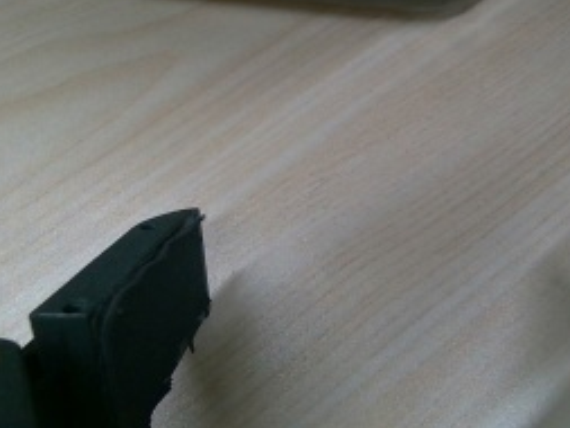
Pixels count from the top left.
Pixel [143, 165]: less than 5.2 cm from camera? No.
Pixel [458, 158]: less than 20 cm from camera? Yes.
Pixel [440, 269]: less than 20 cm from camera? Yes.
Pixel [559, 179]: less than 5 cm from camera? No.
